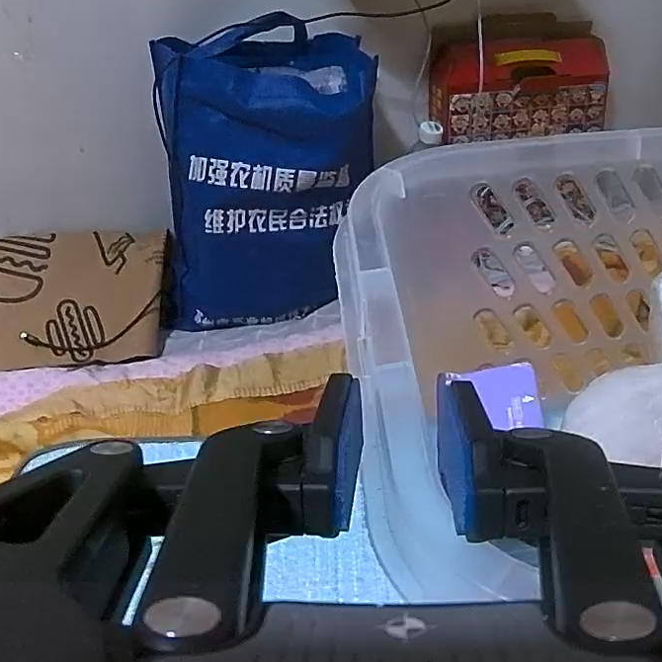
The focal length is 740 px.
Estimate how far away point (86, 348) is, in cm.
81.3
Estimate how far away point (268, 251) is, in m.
0.839
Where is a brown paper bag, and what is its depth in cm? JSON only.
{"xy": [47, 302], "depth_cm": 83.7}
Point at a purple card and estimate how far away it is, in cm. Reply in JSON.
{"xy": [506, 391], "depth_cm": 25.2}
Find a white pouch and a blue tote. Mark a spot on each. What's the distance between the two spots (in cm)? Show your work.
White pouch: pixel (650, 405), depth ≈ 22.4 cm
Blue tote: pixel (265, 183), depth ≈ 80.8 cm
Offset in the image plane ≈ 25.6 cm
Depth offset = 80.8 - 22.4 = 58.4 cm
Straight-line distance = √(offset in the image plane² + depth offset²) = √(25.6² + 58.4²) = 63.8 cm
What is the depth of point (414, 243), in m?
0.250
